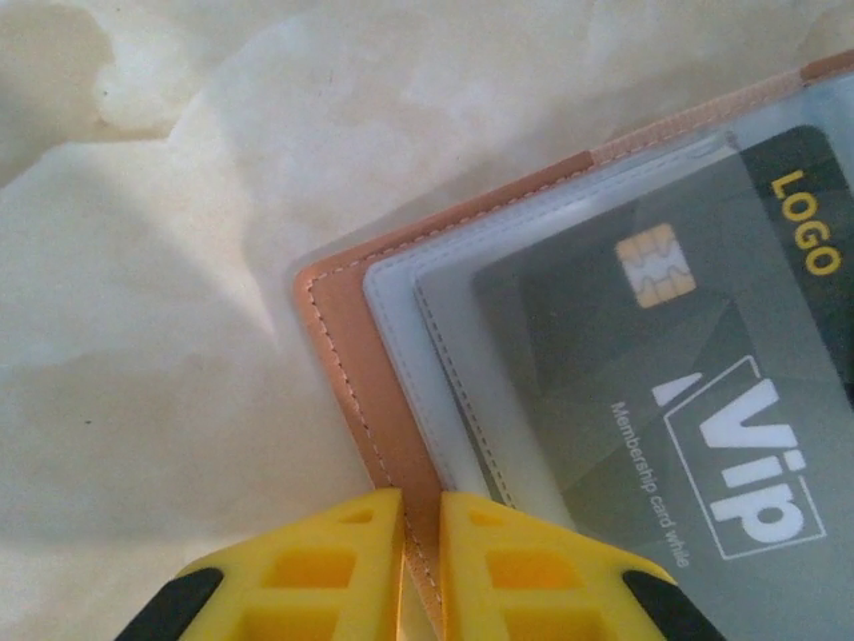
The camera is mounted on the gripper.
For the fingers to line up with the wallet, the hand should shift 1.2 inches to the right.
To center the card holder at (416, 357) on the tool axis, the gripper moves 0.0 inches to the left and 1.1 inches up.
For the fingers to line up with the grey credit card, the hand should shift 1.8 inches to the right.
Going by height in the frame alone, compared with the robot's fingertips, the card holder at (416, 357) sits higher.
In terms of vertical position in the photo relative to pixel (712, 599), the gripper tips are further up.
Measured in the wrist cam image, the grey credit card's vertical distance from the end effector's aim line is 1.0 inches up.
